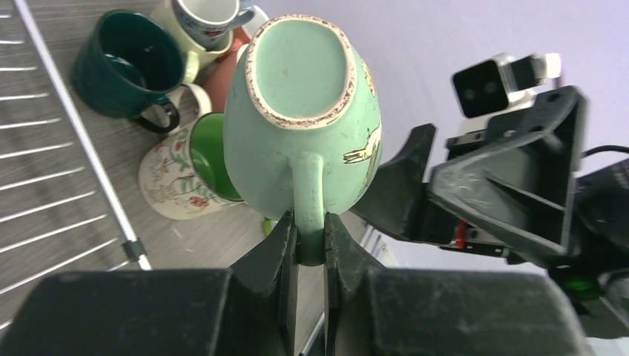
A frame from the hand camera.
Estimate the mug @ <302, 133>'s real width, not how big it looks in the image. Measure in mm. A rough figure will do. 72
Ranking the rack @ <64, 222> and the mug @ <302, 133> by distance from the camera, which comes out farther? rack
